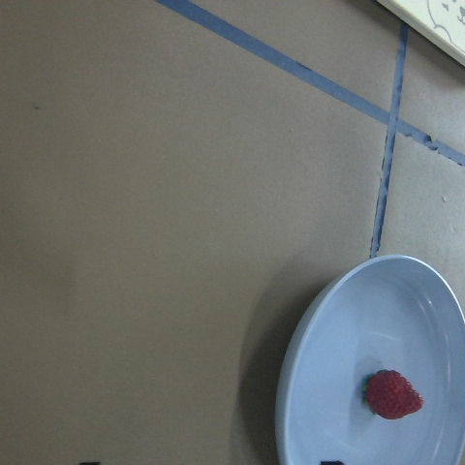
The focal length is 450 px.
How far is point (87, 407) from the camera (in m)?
0.222
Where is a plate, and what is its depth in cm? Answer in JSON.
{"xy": [389, 315], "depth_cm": 33.5}
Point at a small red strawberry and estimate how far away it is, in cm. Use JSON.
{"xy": [392, 397], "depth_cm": 30.7}
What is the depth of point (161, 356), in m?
0.243
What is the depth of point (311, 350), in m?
0.294
